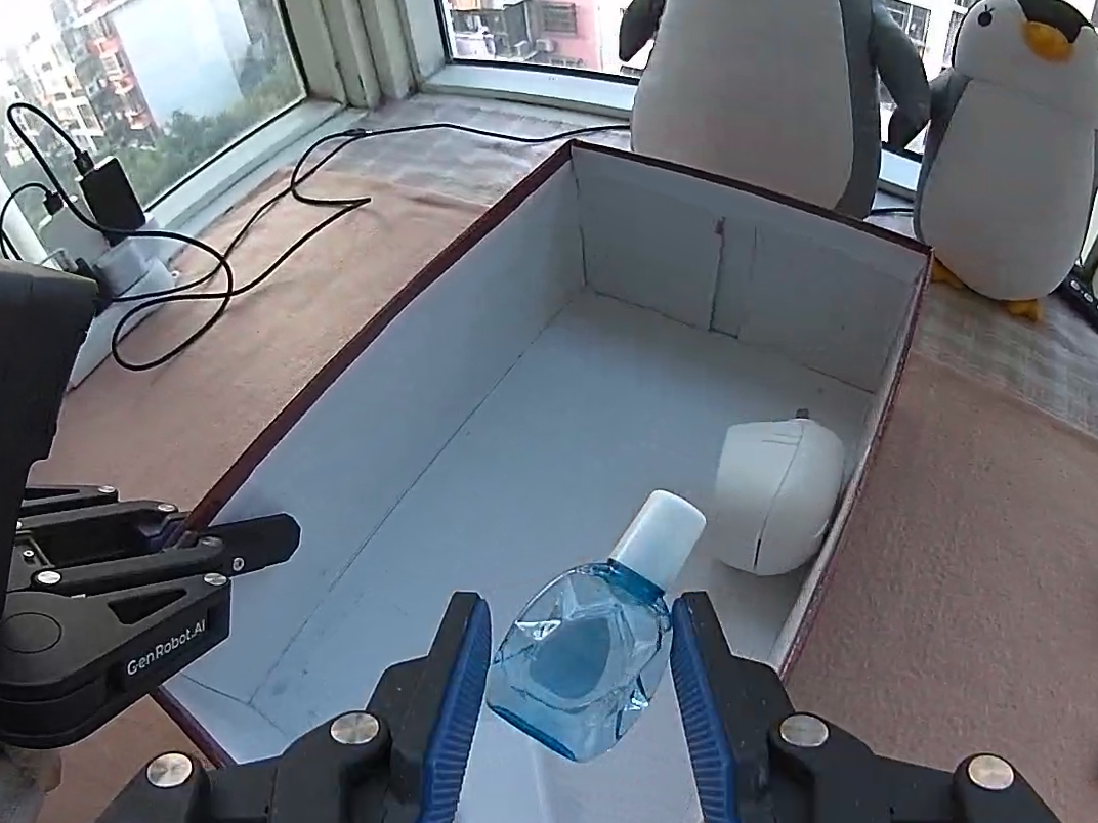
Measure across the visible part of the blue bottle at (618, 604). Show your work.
Actual size ≈ 5.7 cm
Edges: (534, 737), (684, 501)
Apparent size = √((684 − 534)² + (737 − 501)²) = 280 px
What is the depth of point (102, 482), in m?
0.323
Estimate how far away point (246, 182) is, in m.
0.510
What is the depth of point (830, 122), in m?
0.329
